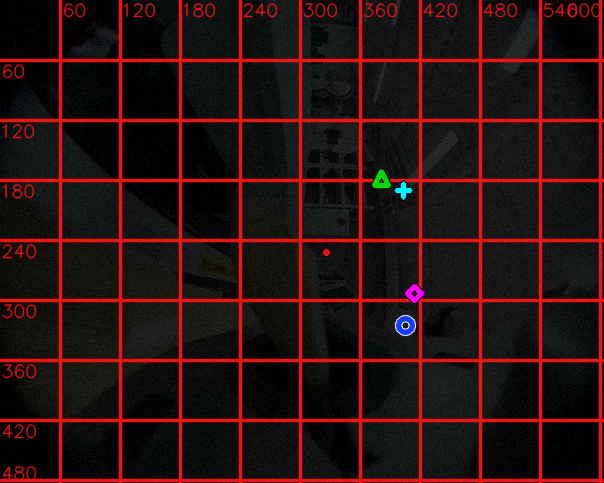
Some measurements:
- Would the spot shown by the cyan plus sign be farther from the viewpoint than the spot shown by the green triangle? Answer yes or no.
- no
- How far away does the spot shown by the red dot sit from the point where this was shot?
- about 304cm
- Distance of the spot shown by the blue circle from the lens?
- about 237cm
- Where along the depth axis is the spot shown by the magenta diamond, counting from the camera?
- about 228cm
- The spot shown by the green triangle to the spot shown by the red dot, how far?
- about 237cm
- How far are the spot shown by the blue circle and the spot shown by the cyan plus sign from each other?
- about 297cm
